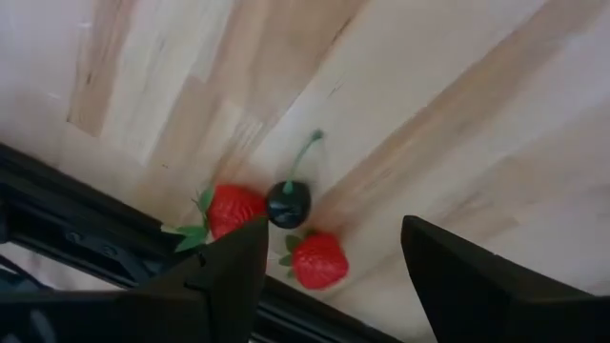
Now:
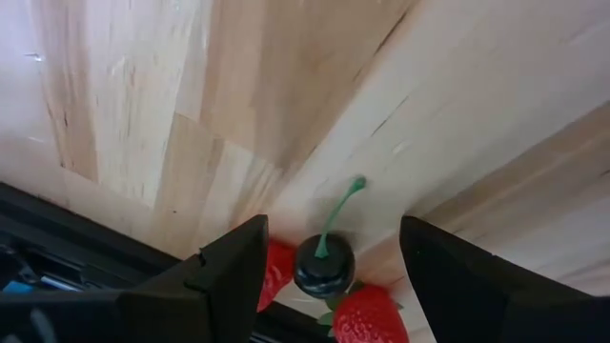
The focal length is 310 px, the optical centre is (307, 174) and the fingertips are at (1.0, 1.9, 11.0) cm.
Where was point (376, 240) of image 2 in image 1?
[326, 187]
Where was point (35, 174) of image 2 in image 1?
[35, 130]
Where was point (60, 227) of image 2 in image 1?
[48, 182]
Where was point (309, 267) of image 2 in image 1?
[278, 200]
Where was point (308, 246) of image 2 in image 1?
[277, 188]
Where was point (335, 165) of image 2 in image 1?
[302, 120]
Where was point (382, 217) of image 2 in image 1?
[332, 165]
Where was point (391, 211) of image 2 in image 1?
[339, 160]
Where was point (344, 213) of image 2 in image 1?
[304, 161]
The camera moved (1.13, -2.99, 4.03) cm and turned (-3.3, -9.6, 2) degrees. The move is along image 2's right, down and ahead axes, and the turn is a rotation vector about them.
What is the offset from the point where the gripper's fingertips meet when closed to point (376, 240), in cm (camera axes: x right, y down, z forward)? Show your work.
Match in image 1: (326, 187)
Lens distortion: small
Corrected for the turn = (326, 187) rotated by (3.3, 9.6, -2) degrees = (379, 168)
Disparity in y = 168 − 240 = -72 px
Pixels from centre = 168 − 174 = -6 px
Depth = (focal length × move down − pixels from centre × move ahead) / disparity = (310 × (-2.99) − (-6) × 4.03) / (-72) = (-926.9 − (-24.18)) / (-72) = -902.72 / (-72) = 12.5 cm
Right of the camera = (x − centre x) × depth / focal length = (376 − 307) × 12.5 / 310 = 2.8 cm
Down from the camera = (y − centre y) × depth / focal length = (240 − 174) × 12.5 / 310 = 2.7 cm
Offset = (right, down, depth) − fingertips = (2.8, 2.7, 12.5) − (1.0, 1.9, 11.0) = (1.8, 0.8, 1.5) cm
Between the fingers? maybe
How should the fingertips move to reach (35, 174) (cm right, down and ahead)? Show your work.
Match in image 1: (35, 130)
Lens distortion: small
Corrected for the turn = (35, 130) rotated by (3.3, 9.6, -2) degrees = (113, 126)
Disparity in x = 113 − 35 = 78 px
Pixels from centre = 113 − 307 = -194 px
Depth = (focal length × move right − pixels from centre × move ahead) / disparity = (310 × 1.13 − (-194) × 4.03) / 78 = (350.3 − (-781.82)) / 78 = 1132.12 / 78 = 14.5 cm
Right of the camera ≈ -12.9 cm
Down from the camera ≈ 0.0 cm
Offset = (right, down, depth) − fingertips = (-12.9, 0.0, 14.5) − (1.0, 1.9, 11.0) = (-13.9, -1.9, 3.5) cm
Between the fingers? no
